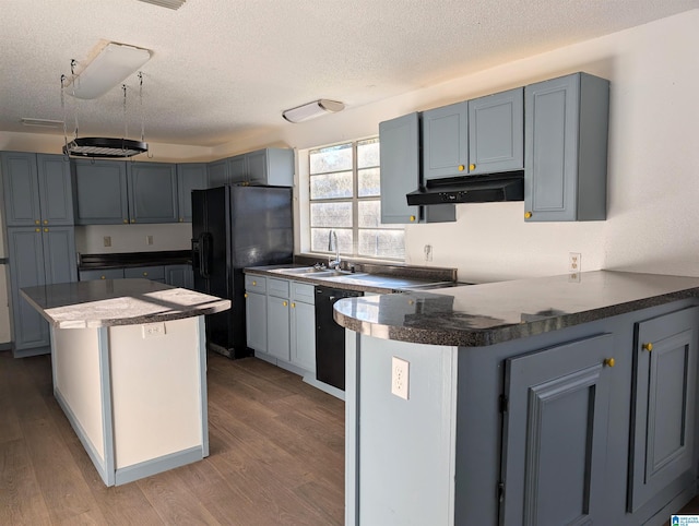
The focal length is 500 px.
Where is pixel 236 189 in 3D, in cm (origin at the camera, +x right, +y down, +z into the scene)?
(-113, -73, 498)

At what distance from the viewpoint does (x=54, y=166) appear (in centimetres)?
536

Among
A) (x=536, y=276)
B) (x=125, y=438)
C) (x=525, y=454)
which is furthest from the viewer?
(x=536, y=276)

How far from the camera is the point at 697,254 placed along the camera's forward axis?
2570mm

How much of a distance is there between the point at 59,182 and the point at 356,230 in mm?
3292

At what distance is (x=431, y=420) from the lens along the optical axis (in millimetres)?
1501

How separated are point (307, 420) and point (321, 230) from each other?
2.36 m

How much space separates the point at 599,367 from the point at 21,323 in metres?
5.53

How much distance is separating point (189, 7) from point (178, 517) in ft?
7.98

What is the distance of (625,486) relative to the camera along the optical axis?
2035 millimetres

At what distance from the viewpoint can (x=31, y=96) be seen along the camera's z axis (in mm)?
4027

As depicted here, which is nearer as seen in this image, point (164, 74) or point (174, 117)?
point (164, 74)

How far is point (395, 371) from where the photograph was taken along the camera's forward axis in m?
1.61

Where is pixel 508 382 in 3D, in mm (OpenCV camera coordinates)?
(480, 361, 1511)

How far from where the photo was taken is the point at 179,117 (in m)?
4.95

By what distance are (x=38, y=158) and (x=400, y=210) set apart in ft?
13.2

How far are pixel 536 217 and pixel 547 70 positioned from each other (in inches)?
39.1

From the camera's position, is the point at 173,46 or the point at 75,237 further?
the point at 75,237

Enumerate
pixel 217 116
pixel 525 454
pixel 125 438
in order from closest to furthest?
pixel 525 454, pixel 125 438, pixel 217 116

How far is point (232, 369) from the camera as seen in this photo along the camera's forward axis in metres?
4.73

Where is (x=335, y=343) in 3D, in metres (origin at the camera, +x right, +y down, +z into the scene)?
(-0.11, 0.62, 3.86)

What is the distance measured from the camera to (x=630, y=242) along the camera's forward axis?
2.81 meters
